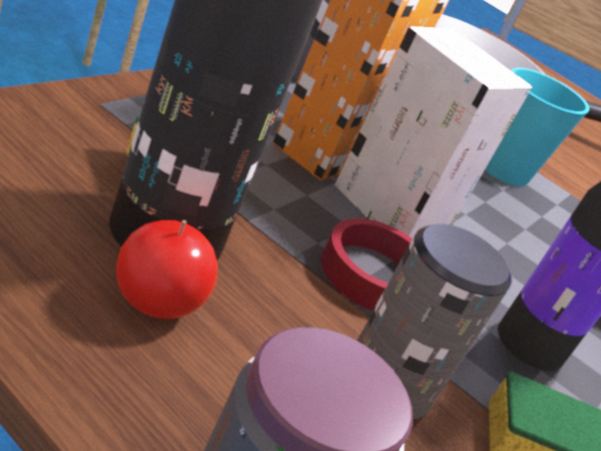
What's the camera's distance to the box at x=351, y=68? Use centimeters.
It's roughly 72.6 cm from the lens.
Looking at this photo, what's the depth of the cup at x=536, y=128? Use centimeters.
Depth: 87.7 cm.
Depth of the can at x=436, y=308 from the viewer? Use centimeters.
That's 50.2 cm.
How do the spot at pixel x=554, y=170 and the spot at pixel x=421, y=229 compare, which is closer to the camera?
The spot at pixel x=421, y=229, it seems.
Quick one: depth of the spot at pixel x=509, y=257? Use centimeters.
79.1 cm, roughly.
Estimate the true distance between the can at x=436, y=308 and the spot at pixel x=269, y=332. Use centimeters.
They're about 13.2 cm apart.
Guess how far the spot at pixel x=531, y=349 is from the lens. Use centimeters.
65.5 cm, roughly.
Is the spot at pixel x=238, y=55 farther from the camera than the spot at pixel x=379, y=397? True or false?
true
